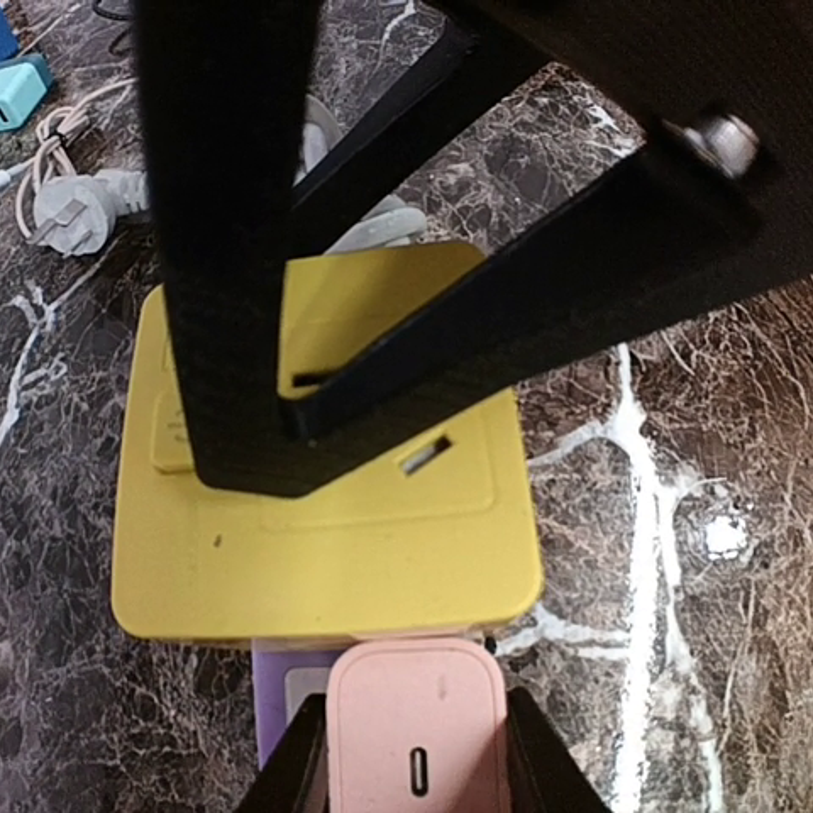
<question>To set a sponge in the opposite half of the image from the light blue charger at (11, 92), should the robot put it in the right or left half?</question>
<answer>right</answer>
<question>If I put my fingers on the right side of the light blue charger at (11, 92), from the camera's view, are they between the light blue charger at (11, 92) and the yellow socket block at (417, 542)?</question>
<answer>yes</answer>
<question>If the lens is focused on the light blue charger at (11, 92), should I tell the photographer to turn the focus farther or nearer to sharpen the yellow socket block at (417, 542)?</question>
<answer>nearer</answer>
